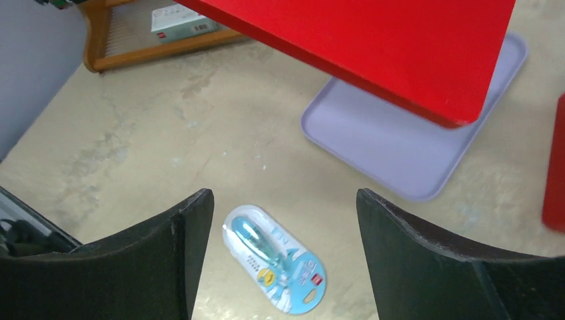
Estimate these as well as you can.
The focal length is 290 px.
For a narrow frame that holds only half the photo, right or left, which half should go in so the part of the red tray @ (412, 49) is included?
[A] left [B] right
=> B
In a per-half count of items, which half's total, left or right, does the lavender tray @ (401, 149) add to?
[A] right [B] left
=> A
